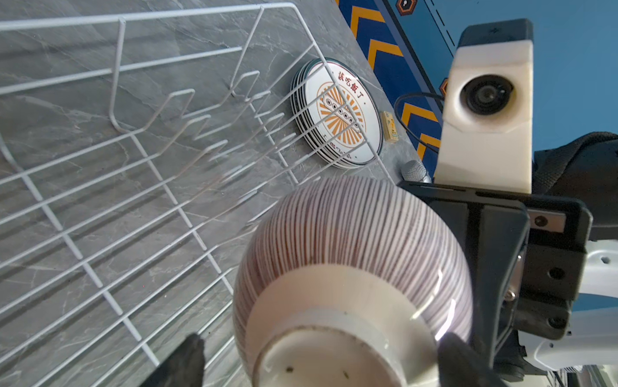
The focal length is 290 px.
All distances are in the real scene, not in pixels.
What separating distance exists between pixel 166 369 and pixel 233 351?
0.849 ft

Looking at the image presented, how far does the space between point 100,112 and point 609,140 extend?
428 mm

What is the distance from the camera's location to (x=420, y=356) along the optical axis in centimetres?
9.5

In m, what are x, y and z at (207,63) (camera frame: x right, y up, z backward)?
(-0.132, 0.159, -0.384)

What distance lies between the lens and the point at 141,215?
29.1 cm

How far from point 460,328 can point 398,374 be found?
1.36 inches

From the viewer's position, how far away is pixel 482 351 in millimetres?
104

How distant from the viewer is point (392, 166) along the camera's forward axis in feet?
1.934

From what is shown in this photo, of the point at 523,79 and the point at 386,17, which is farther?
the point at 386,17

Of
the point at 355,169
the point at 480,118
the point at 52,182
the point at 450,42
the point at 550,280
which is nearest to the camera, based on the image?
the point at 480,118

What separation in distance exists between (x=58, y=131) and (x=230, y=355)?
9.95 inches

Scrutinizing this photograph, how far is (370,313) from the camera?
0.302 ft

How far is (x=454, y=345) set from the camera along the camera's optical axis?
0.086 metres

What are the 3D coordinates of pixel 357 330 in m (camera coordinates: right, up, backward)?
(0.014, -0.036, -0.084)

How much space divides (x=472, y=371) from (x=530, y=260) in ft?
0.375

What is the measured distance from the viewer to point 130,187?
0.292 meters

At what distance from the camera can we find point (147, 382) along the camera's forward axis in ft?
0.248

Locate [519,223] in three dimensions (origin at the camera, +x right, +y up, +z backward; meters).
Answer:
(0.101, -0.013, -0.135)

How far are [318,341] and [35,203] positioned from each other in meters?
0.278

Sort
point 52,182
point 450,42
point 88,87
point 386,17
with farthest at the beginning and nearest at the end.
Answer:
1. point 386,17
2. point 450,42
3. point 88,87
4. point 52,182

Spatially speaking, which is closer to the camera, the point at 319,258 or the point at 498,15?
the point at 319,258

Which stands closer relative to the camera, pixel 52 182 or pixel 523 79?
pixel 523 79

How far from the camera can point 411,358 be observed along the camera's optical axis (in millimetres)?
94
